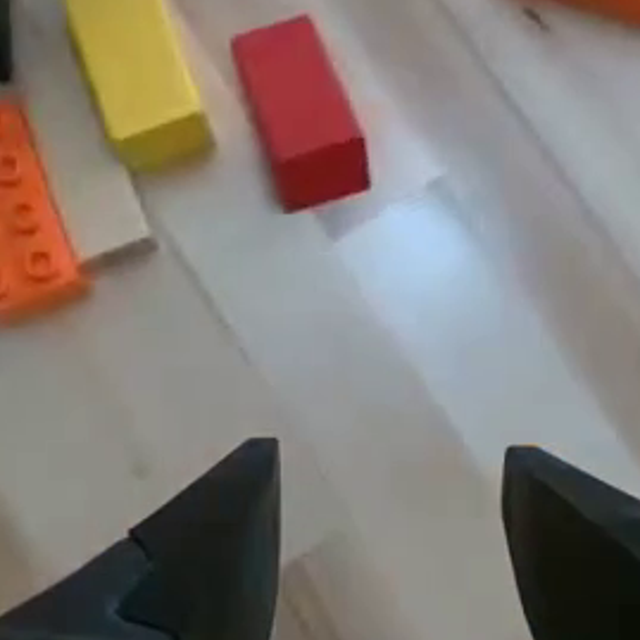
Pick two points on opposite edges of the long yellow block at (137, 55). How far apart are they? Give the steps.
Physical size: about 2.9 cm
Edge pixels: (87, 73), (177, 41)
Size in pixels = sqrt((177 - 87)^2 + (73 - 41)^2) = 96 px
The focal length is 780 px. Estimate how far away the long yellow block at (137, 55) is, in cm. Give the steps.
Depth = focal length * physical size / size in pixels = 780 * 2.9 / 96 = 23.6 cm
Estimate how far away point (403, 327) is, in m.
0.255
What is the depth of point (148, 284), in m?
0.256
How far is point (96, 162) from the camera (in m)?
0.258
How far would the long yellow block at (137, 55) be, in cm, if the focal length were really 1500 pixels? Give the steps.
Depth = focal length * physical size / size in pixels = 1500 * 2.9 / 96 = 45.3 cm
